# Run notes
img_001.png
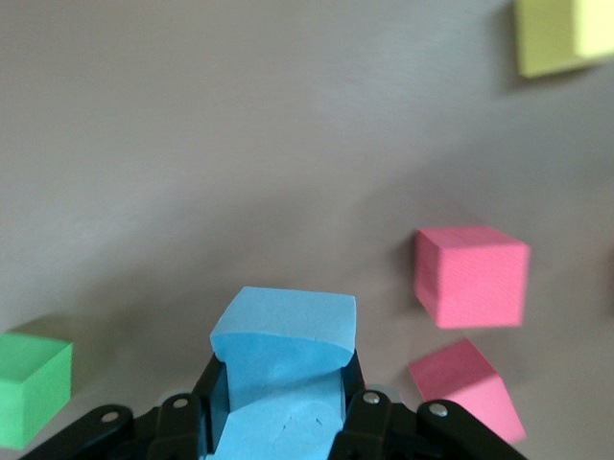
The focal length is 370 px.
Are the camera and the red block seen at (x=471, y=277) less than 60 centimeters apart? Yep.
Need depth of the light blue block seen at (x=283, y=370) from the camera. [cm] 13.6 centimeters.
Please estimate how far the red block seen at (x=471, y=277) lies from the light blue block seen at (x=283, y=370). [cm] 17.7 centimeters.
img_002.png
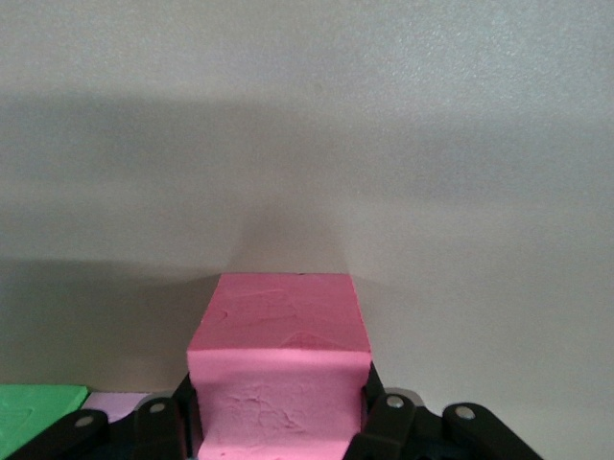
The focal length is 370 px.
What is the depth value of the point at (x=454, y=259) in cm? 16.8 centimeters.
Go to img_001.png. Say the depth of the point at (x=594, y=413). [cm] 35.3 centimeters.
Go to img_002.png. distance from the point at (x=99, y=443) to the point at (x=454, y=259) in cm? 14.8 centimeters.
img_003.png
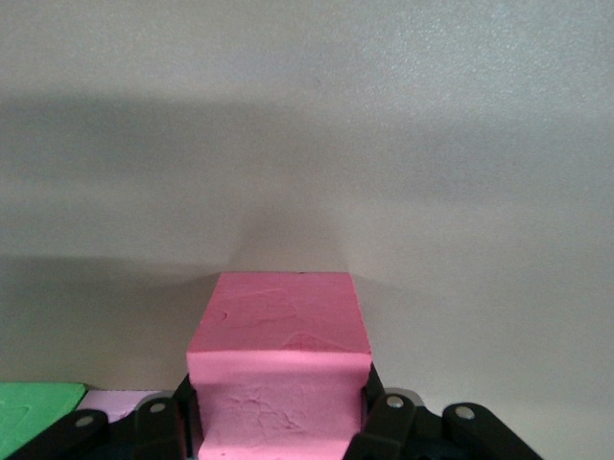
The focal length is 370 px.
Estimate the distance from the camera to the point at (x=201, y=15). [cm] 13.2 centimeters.
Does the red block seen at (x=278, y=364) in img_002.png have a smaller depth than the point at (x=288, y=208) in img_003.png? Yep.
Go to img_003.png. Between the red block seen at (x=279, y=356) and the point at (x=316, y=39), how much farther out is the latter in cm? 2.2 centimeters.
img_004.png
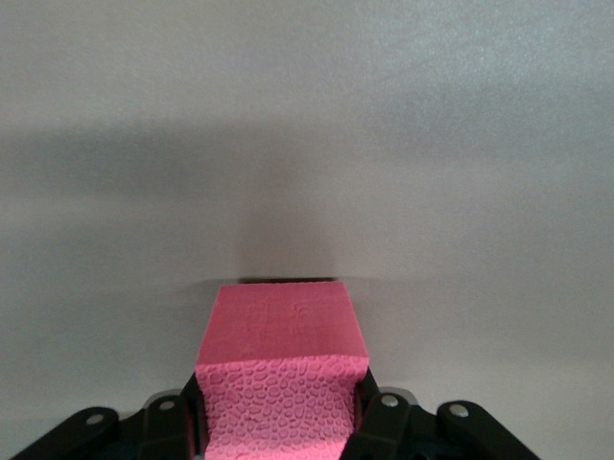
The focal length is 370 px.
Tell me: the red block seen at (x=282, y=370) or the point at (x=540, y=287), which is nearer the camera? The red block seen at (x=282, y=370).
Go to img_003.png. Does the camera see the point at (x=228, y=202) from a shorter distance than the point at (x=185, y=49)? Nope.
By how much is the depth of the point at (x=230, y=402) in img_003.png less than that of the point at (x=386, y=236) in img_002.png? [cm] 4.5 centimeters.
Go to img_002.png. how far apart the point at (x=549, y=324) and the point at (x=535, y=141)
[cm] 9.2 centimeters.
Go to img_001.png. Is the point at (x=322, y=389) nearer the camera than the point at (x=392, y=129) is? Yep.
